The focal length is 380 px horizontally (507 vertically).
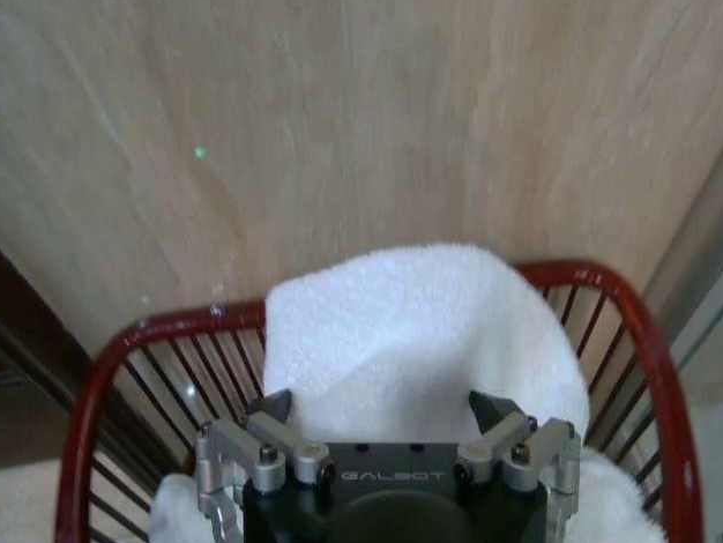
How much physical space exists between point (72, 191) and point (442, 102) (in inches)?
9.22

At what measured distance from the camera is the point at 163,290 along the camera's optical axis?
11.47 inches

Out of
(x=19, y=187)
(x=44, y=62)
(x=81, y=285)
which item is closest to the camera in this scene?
(x=44, y=62)

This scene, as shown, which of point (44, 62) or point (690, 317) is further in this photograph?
point (690, 317)

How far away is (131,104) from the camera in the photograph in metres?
0.207

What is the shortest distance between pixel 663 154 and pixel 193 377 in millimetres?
383

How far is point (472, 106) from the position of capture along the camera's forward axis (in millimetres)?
221

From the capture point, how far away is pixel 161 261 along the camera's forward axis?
0.902 feet

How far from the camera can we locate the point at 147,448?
1.229 feet

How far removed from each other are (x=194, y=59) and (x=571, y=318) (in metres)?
0.296

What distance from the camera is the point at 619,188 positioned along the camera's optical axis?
0.260 meters

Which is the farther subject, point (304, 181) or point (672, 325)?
point (672, 325)

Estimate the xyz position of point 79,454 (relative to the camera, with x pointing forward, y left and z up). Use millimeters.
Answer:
(230, 175, -85)

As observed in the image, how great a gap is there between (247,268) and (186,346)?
3.31 inches

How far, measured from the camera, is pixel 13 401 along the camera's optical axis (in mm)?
563

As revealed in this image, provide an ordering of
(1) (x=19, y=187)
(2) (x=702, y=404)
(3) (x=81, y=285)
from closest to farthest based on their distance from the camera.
(1) (x=19, y=187) → (3) (x=81, y=285) → (2) (x=702, y=404)

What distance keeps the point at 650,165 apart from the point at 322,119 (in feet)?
0.721

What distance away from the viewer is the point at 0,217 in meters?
0.238

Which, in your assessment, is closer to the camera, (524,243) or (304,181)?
(304,181)

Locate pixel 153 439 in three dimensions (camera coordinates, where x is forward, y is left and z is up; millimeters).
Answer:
(375, 210, -128)

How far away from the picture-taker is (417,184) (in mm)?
250

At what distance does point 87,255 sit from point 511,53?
0.971 ft

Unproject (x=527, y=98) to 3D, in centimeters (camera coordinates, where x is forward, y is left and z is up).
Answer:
(22.0, -9.8, 7.6)
